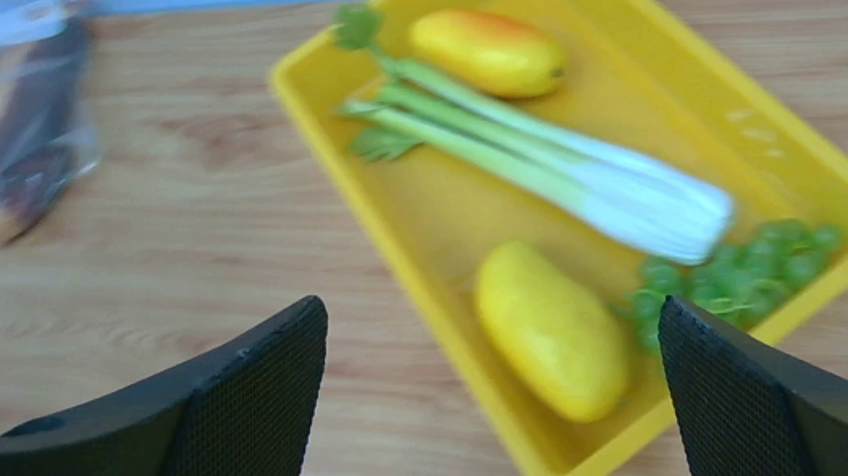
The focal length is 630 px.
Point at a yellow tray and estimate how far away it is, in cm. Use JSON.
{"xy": [651, 89], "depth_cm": 46.2}
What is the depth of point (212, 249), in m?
0.49
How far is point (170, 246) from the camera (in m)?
0.50
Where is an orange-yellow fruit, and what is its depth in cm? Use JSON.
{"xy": [493, 52], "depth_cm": 43.6}
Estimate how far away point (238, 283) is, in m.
0.47
